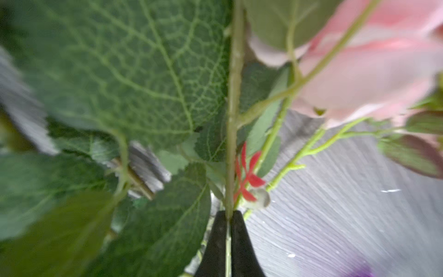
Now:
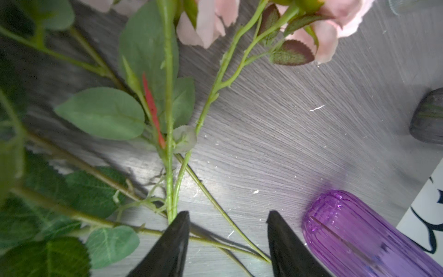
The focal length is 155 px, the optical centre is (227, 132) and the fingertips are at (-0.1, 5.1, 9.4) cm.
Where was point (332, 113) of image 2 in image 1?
[405, 200]
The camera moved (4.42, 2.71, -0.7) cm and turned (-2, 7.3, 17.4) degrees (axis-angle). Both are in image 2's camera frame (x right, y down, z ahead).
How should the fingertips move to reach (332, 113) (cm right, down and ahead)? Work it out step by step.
Match in image 1: (405, 200)
Lens distortion: small
With the camera's turn undone = (405, 200) rotated by (2, -7.3, -17.4) degrees = (373, 140)
Parallax in x = 373 − 332 = 41 px
Pixels from centre = 373 − 227 = 146 px
Depth = (focal length × move right − pixels from centre × move ahead) ÷ parallax = (155 × 4.42 − 146 × (-0.7)) ÷ 41 = (685.1 − (-102.2)) ÷ 41 = 787.3 ÷ 41 = 19.2 cm
Right of the camera ≈ 13.0 cm
Down from the camera ≈ -2.1 cm
Offset = (right, down, depth) − fingertips = (13.0, -2.1, 19.2) − (-0.1, 5.1, 9.4) = (13.1, -7.2, 9.8) cm
Would the fingertips close on that exact spot? no
